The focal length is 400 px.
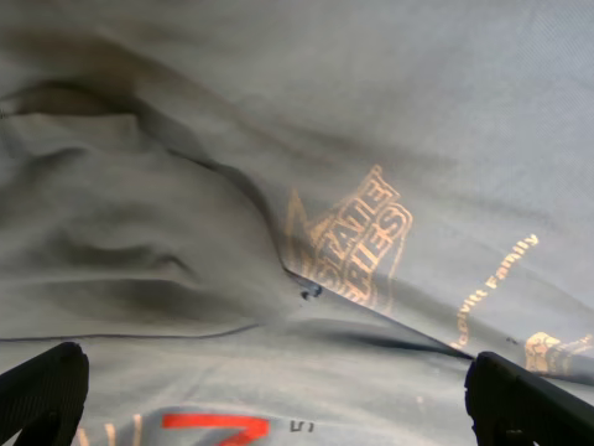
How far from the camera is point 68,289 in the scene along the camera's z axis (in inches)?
6.66

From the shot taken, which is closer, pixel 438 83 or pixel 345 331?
pixel 438 83

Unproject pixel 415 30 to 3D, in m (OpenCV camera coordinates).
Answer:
(0.039, -0.064, 0.135)

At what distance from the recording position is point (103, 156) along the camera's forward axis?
14.5 centimetres

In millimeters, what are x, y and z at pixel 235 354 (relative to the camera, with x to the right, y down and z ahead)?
(-30, 64, 195)

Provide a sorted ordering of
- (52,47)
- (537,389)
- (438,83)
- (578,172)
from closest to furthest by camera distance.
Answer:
(537,389), (52,47), (438,83), (578,172)

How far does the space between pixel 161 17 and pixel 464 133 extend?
0.116 meters

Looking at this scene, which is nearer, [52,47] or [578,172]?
[52,47]

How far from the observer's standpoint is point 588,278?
0.675 ft

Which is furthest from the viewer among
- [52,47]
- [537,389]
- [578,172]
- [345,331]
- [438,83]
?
[345,331]

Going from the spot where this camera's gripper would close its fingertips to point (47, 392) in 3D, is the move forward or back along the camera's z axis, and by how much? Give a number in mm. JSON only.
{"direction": "back", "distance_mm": 18}

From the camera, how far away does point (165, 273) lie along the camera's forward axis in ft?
0.565

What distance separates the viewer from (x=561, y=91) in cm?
15.3

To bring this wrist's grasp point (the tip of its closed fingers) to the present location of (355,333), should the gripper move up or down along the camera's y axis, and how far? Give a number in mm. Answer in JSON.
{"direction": "down", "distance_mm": 22}

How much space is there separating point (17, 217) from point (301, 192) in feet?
0.364

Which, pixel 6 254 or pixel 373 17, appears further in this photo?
pixel 6 254

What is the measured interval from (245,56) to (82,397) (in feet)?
0.360

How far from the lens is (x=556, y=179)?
173mm

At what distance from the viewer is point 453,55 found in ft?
0.464

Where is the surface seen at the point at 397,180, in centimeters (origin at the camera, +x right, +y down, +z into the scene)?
(4.0, -1.7, 16.4)

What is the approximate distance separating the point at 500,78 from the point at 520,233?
0.074 metres

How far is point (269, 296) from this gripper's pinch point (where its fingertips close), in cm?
9.2

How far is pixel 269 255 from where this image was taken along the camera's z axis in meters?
0.177

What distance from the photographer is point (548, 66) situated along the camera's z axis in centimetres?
14.8

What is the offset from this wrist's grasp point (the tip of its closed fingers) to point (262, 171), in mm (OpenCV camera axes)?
(-8, -54, 60)

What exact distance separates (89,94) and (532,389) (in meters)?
0.148

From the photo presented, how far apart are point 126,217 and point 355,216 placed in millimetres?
94
